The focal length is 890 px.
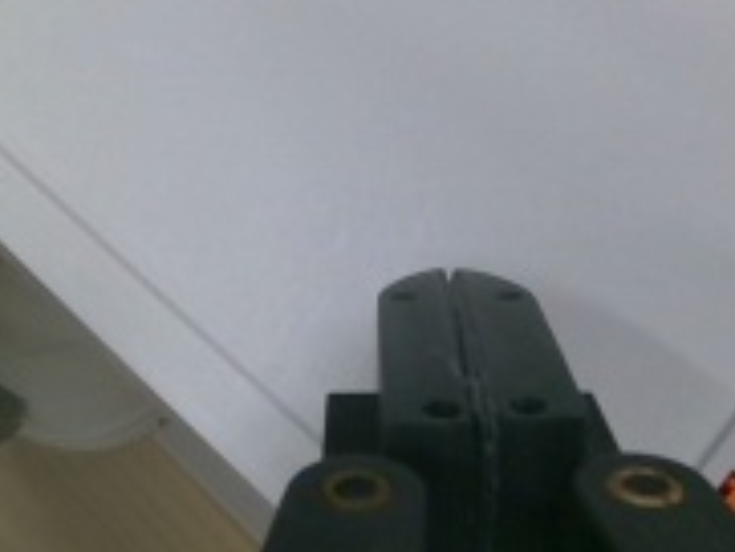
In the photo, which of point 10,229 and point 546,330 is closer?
point 546,330

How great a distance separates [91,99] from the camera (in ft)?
0.46

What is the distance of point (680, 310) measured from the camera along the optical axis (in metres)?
0.12

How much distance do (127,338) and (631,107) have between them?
0.08m

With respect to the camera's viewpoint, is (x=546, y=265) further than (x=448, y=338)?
Yes

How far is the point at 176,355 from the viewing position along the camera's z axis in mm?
119

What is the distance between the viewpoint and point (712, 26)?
5.61 inches

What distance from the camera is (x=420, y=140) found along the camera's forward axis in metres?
0.13

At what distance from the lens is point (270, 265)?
0.410 feet

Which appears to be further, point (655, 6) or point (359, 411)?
point (655, 6)

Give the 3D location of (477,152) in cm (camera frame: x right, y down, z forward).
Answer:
(1.6, -1.8, 13.3)

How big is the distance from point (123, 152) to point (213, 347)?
0.04 metres

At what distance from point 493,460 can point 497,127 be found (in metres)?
0.07

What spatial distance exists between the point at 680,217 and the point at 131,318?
0.08 metres

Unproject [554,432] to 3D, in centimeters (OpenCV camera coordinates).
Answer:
(1.6, 1.3, 7.5)

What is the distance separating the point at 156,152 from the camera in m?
0.14

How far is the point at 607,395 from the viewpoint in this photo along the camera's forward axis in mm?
104

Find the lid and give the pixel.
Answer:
(428, 34)
